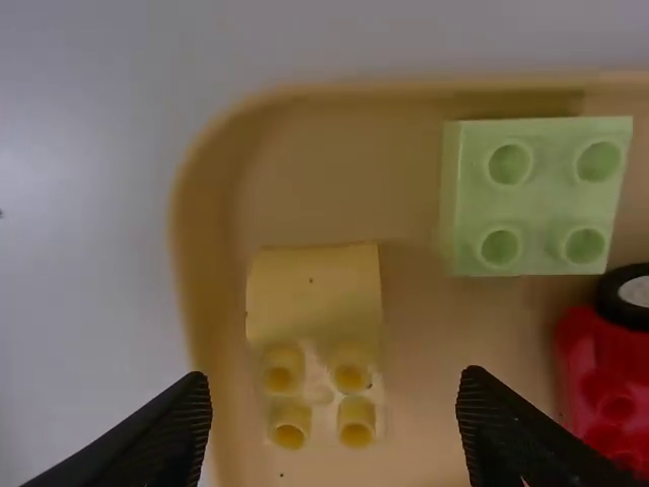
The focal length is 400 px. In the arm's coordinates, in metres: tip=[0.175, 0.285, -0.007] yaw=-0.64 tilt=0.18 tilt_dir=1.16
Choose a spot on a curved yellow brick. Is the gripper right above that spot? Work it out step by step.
Curved yellow brick: at (313, 293)
Going straight down, the gripper lands at: (335, 391)
Gap right in the image ≈ -0.004 m
Gap up in the image ≈ 0.024 m
Image right, in the arm's axes = (cos(yaw), sin(yaw)) = (cos(-0.64), sin(-0.64)) = (0.802, -0.597)
Image up, in the arm's axes = (-sin(yaw), cos(yaw)) = (0.597, 0.802)
Move = gap right * image right + gap up * image up = -0.004 * (0.802, -0.597) + 0.024 * (0.597, 0.802) = (0.011, 0.022) m
Goal = tip + move = (0.175, 0.285) + (0.011, 0.022) = (0.186, 0.307) m
Length of the move = sqrt(0.011^2 + 0.022^2) = 0.025 m
Lined up (within 0.02 m)? 0.025 >= 0.02, so no
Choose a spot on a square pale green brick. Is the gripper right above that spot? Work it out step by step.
Square pale green brick: at (541, 198)
Going straight down, the gripper lands at: (335, 391)
Gap right in the image ≈ 0.041 m
Gap up in the image ≈ 0.047 m
Image right, in the arm's axes = (cos(yaw), sin(yaw)) = (cos(-0.64), sin(-0.64)) = (0.802, -0.597)
Image up, in the arm's axes = (-sin(yaw), cos(yaw)) = (0.597, 0.802)
Move = gap right * image right + gap up * image up = 0.041 * (0.802, -0.597) + 0.047 * (0.597, 0.802) = (0.061, 0.013) m
Goal = tip + move = (0.175, 0.285) + (0.061, 0.013) = (0.236, 0.298) m
Length of the move = sqrt(0.061^2 + 0.013^2) = 0.062 m
Lined up (within 0.02 m)? 0.062 >= 0.02, so no
